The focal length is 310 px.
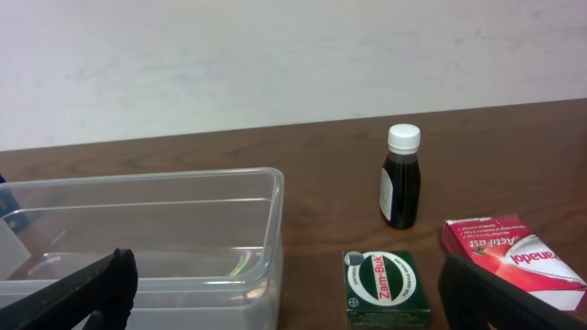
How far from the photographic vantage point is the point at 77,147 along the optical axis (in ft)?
2.055

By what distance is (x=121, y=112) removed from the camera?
1.942ft

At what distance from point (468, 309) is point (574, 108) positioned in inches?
26.45

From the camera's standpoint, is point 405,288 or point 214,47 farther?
point 214,47

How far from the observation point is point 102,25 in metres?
0.508

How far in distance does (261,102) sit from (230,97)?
5.9 centimetres

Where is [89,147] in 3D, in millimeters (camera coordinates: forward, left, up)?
(624, 424, 37)

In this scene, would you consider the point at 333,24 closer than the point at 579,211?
No

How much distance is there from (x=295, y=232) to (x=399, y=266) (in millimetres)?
126

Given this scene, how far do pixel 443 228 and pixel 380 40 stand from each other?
1.163ft

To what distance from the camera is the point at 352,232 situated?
0.348m

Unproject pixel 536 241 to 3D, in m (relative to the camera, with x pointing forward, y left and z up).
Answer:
(0.266, -0.209, -0.066)

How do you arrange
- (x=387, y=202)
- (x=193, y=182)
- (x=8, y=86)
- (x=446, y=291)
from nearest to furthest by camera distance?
(x=446, y=291)
(x=193, y=182)
(x=387, y=202)
(x=8, y=86)

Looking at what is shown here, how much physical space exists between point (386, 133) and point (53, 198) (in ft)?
1.578

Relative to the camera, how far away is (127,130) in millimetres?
611

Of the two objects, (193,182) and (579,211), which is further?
(579,211)

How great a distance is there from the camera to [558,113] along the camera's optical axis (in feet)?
1.783

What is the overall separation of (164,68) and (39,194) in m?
0.318

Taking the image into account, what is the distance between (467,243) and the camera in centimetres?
27.3

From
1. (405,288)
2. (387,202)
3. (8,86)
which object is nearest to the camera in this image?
(405,288)

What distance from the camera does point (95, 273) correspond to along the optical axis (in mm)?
75

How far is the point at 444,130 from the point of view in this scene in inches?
20.91

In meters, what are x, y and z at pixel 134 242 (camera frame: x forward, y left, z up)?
(0.343, 0.180, -0.088)
